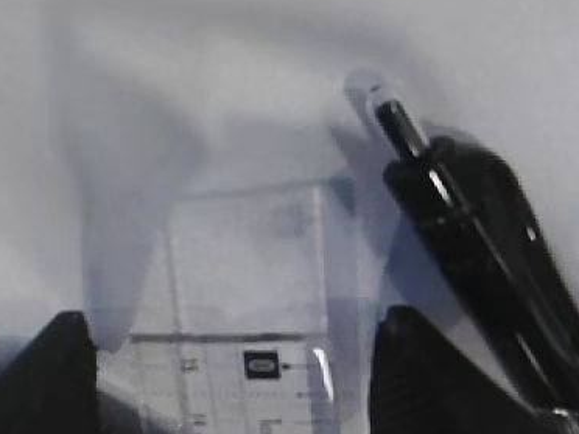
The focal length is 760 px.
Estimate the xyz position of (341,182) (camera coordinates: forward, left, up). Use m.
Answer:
(0.117, -0.008, 0.005)

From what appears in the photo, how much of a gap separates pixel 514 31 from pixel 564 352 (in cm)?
4.7

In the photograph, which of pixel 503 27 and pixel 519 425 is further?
pixel 503 27

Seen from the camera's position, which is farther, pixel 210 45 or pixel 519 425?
pixel 210 45

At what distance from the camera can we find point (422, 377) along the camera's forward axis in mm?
97

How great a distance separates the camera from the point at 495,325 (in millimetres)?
116

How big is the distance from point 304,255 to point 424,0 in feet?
0.140

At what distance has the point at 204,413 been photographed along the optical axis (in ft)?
0.378

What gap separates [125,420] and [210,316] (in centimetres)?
2.4

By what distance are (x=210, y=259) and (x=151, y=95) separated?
2.8cm

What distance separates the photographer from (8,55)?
4.36 inches

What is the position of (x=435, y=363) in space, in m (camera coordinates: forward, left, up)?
(0.100, -0.018, -0.018)

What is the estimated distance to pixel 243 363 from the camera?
108 millimetres

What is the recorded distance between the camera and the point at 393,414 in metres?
0.109

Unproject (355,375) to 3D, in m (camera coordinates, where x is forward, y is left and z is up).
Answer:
(0.130, -0.011, -0.026)

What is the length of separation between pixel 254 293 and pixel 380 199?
0.026 meters

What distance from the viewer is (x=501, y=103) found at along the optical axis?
112 millimetres

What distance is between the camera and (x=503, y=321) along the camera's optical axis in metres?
0.115

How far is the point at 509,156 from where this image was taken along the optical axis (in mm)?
115

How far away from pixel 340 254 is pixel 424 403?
3.2 centimetres
